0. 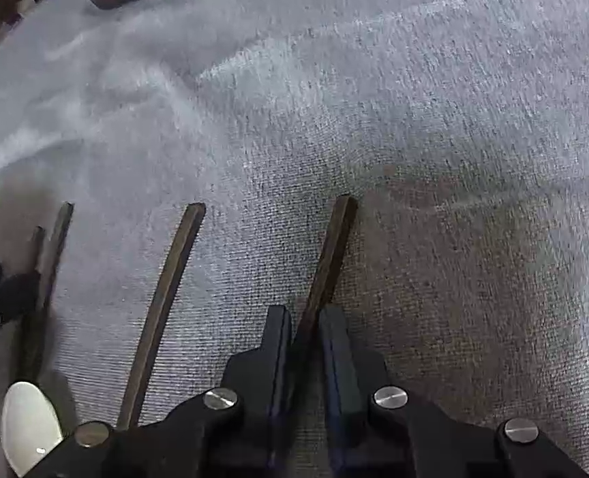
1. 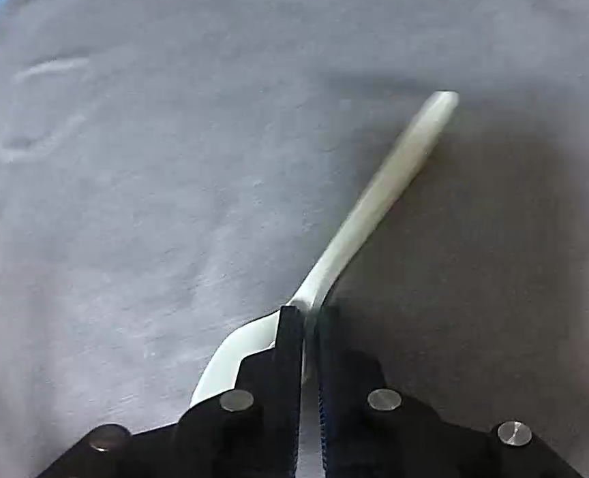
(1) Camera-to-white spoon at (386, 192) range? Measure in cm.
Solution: 13.5 centimetres.
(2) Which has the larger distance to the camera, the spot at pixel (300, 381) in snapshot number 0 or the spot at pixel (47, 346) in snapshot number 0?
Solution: The spot at pixel (47, 346) in snapshot number 0.
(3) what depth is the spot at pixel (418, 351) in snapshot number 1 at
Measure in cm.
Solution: 11.9 centimetres.
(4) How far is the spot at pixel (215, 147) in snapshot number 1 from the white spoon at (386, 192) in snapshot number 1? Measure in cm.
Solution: 7.2 centimetres.
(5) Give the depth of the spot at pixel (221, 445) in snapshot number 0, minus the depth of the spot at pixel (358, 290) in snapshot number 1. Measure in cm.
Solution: -5.8 centimetres.
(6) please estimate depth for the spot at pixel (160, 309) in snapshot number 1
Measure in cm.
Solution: 15.0 centimetres.
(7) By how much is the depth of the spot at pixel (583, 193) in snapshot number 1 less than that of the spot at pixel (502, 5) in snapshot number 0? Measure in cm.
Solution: 4.0 centimetres.
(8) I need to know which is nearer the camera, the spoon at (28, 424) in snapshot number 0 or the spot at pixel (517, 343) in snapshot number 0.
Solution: The spot at pixel (517, 343) in snapshot number 0.
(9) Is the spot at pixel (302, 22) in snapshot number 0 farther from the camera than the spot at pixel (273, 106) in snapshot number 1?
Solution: Yep.
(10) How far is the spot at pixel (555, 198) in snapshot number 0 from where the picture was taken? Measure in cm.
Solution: 11.7 centimetres.
